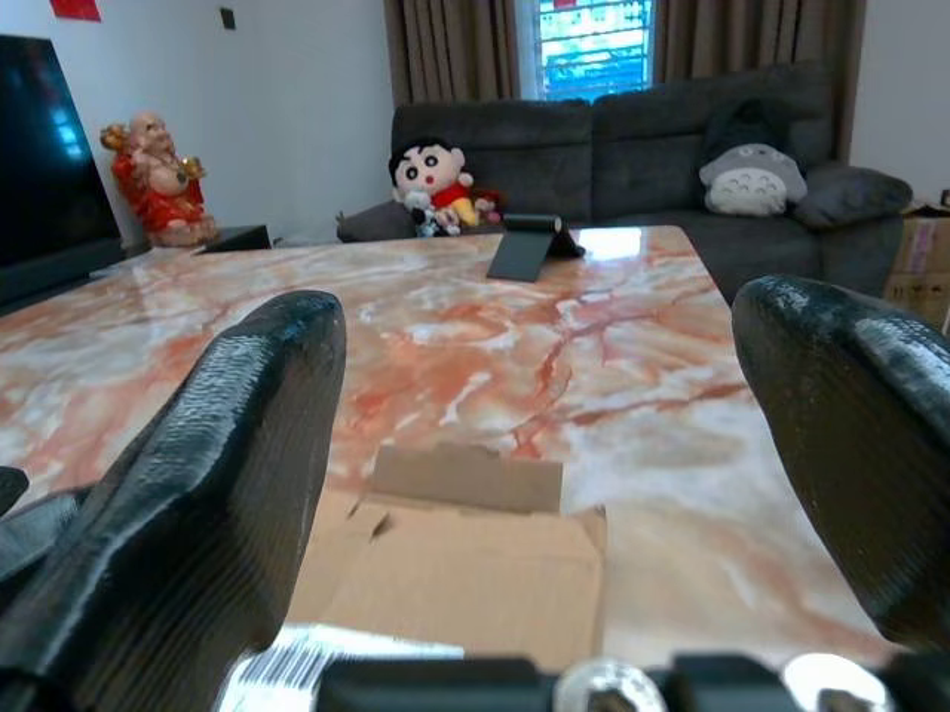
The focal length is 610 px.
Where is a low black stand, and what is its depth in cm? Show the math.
Pixel: (536, 238)
Endpoints: (499, 248), (582, 248)
Apparent size = 582 - 499 = 83 px
Real size ≈ 10.2 cm
Depth = focal length × real size / apparent size = 610 × 10.2 / 83 = 75.0 cm
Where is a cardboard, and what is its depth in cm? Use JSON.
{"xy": [456, 552], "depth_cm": 27.3}
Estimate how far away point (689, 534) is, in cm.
26.9
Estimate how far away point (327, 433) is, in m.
0.090
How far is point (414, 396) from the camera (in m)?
0.427
